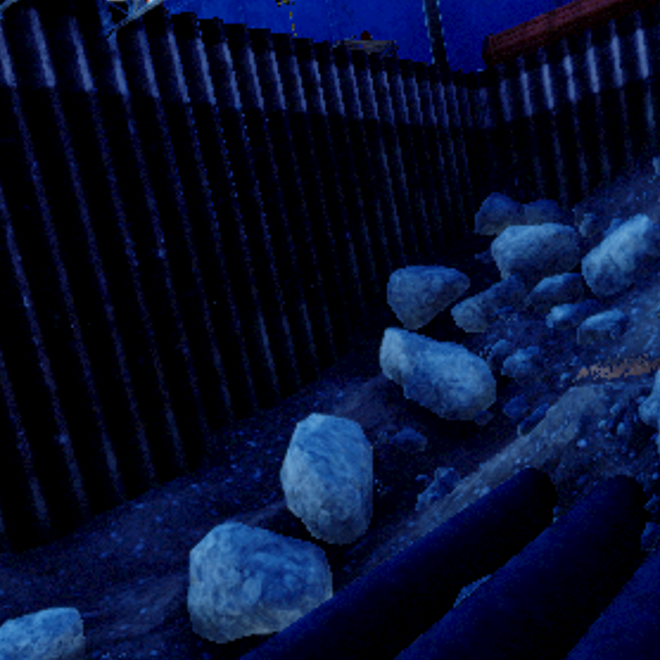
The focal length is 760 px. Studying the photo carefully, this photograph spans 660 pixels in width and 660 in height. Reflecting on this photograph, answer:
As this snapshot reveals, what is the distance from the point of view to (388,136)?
14891 millimetres

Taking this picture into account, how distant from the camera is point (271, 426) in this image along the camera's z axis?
426 inches

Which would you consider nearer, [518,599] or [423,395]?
[518,599]

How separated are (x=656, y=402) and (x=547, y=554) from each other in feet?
7.14

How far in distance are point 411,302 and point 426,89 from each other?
5294 mm

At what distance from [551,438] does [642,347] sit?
3.50 metres

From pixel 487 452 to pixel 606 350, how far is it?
2.24 metres

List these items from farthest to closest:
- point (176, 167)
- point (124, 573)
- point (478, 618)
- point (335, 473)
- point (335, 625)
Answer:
1. point (176, 167)
2. point (124, 573)
3. point (335, 473)
4. point (335, 625)
5. point (478, 618)

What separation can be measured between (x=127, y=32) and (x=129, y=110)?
109 centimetres

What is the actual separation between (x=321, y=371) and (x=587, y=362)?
454 centimetres

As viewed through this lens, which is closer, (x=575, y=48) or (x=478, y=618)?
(x=478, y=618)

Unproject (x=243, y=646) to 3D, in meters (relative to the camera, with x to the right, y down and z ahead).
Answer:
(-0.76, 2.84, 6.51)

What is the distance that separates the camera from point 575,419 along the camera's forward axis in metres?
6.30

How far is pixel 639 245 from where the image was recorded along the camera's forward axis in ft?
37.3

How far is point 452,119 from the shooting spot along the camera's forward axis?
55.0 ft

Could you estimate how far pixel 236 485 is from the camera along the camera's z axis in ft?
31.7

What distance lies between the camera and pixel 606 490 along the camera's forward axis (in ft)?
17.2

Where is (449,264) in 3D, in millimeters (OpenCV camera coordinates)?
(2458, -1220, 15361)

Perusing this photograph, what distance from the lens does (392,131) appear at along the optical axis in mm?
14904

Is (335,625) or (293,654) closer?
(293,654)

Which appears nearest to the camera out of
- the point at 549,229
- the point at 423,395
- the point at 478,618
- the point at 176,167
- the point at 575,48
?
the point at 478,618

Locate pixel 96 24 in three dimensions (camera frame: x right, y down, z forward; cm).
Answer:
(-288, -373, 1035)

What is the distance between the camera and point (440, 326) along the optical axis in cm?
1309
